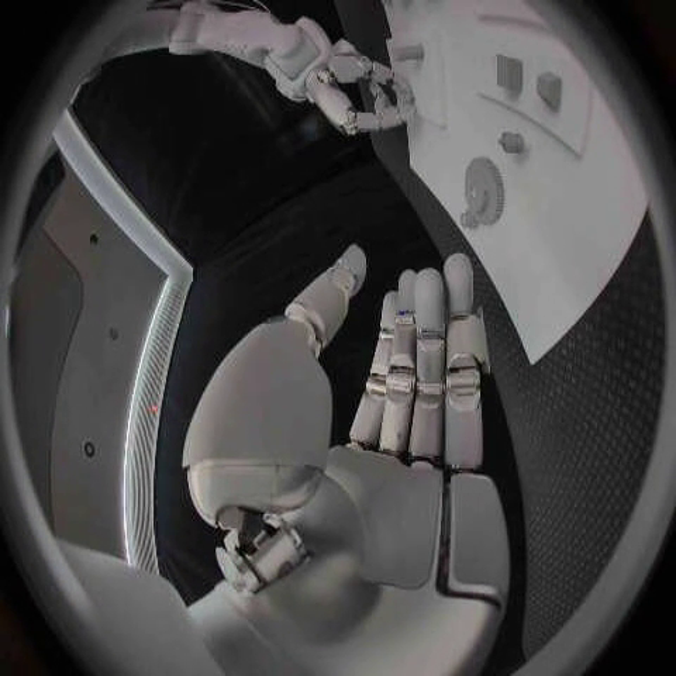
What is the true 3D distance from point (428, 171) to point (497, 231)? Best guess: 202 mm.
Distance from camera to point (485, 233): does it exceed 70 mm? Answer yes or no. Yes.
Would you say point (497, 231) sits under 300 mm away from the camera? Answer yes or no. Yes.
